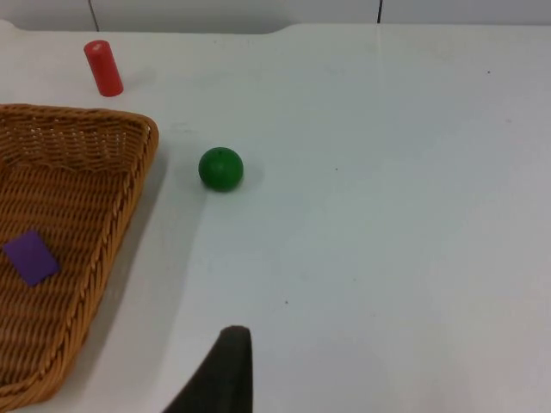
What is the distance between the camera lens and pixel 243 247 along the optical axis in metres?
0.47

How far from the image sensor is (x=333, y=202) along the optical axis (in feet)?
1.65

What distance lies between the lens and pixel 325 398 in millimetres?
374

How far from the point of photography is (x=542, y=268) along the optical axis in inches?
17.47

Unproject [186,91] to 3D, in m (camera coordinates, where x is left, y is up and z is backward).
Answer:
(0.105, 0.155, -0.629)

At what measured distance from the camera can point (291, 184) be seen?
0.52 m

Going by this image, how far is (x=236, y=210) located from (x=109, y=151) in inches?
5.77

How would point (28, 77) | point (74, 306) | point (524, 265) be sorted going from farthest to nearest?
point (28, 77), point (524, 265), point (74, 306)

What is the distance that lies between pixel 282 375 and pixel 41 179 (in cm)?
31.4

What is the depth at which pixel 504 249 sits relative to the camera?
1.503ft

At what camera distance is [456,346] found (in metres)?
0.40

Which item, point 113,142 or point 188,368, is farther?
point 113,142

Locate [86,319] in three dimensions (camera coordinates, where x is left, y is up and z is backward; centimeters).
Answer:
(13.2, -6.9, -37.2)

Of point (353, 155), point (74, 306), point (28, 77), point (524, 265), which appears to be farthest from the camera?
point (28, 77)

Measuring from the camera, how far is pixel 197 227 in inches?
19.11

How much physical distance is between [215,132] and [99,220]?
0.17 meters

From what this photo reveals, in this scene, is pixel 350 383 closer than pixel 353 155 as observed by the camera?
Yes

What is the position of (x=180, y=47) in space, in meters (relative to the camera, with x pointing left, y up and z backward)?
(0.124, 0.229, -0.694)

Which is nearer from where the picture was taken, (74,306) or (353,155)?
(74,306)

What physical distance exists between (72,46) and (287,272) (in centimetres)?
46.4

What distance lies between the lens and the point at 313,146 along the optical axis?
55.6 centimetres

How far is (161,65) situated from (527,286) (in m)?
0.49

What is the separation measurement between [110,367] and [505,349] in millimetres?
295
